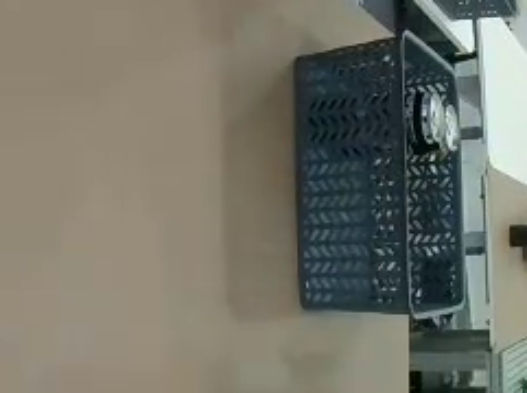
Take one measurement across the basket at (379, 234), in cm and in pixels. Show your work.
Actual size ≈ 27.9 cm
Opposite edges: (377, 43), (382, 311)
Size in the image = sqrt((382 - 377)^2 + (311 - 43)^2) = 268 px
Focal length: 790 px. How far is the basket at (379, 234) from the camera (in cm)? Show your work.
Distance = focal length * actual size / size in the image = 790 * 27.9 / 268 = 82.2 cm
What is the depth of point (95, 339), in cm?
53.6
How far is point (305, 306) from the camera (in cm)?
83.9
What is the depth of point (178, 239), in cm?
63.5
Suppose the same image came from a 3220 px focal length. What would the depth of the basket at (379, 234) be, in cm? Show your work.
Distance = focal length * actual size / size in the image = 3220 * 27.9 / 268 = 335.2 cm
